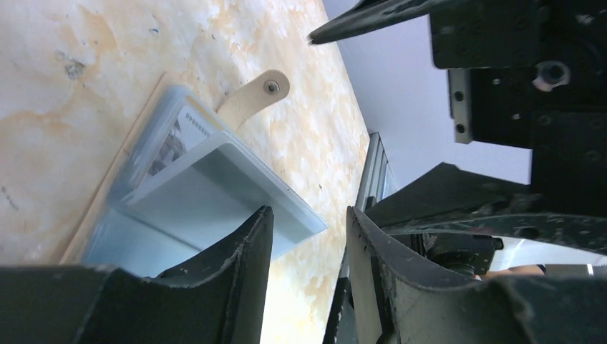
Q1. How far is pixel (114, 151) from where the picture was taken? [inches]
A1. 5.4 inches.

Q2. How far is pixel (469, 148) from where the picture was taken? [inches]
A2. 25.1 inches.

Q3. Pixel (41, 36) closer than pixel (252, 70)? Yes or no?
A3. Yes.

Q4. Camera distance of pixel (484, 164)? [inches]
A4. 25.6 inches.

Q5. depth check: pixel (388, 267) vs pixel (481, 54), which is farther
A5. Pixel (481, 54).

